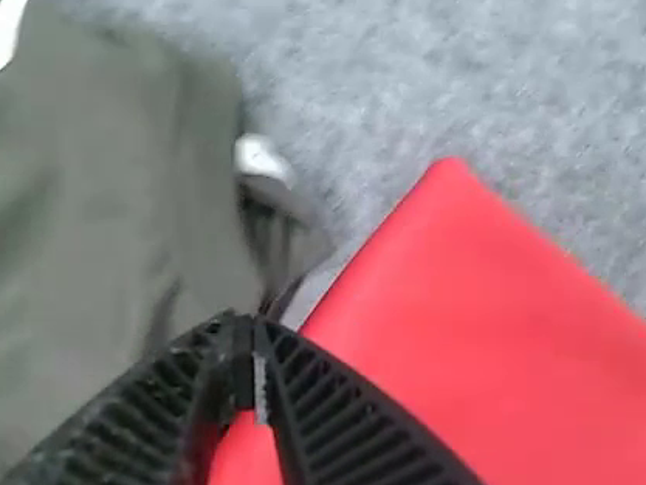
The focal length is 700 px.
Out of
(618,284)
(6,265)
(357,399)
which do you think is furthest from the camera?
(618,284)

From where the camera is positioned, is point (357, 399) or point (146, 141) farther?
point (146, 141)

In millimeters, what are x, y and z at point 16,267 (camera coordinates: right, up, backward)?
(-95, -8, -214)

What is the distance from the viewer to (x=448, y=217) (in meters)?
0.221

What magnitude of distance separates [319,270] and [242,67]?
70mm

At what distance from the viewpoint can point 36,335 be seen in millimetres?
219

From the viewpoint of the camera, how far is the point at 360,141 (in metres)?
0.230

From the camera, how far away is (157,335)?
0.227 m

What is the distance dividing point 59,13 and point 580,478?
223mm

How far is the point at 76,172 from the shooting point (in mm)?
213

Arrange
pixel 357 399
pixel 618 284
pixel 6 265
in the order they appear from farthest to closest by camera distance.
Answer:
pixel 618 284 → pixel 6 265 → pixel 357 399

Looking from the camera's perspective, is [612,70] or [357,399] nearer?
[357,399]

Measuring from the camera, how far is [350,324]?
0.719ft

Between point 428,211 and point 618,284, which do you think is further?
point 618,284

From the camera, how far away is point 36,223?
8.40 inches

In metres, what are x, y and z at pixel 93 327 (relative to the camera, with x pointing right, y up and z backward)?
(-0.073, -0.027, -0.222)

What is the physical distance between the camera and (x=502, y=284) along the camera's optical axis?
22.5 cm

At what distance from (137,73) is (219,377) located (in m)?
0.126

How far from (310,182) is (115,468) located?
5.80 inches

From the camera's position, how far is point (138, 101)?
21.4 cm

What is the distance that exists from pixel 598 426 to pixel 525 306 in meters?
0.051

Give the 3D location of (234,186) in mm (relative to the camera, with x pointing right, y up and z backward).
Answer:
(-28, 18, -224)

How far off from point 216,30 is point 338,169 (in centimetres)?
5.8
